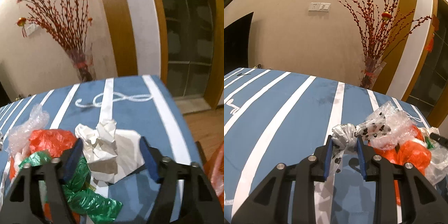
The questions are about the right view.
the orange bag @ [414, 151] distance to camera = 137 mm.
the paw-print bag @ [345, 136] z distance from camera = 111 mm.
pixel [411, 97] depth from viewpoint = 1209 mm.
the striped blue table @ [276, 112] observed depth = 241 mm.
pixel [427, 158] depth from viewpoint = 118 mm.
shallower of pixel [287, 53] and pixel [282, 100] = Pixel [282, 100].
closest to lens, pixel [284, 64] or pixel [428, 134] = Pixel [428, 134].
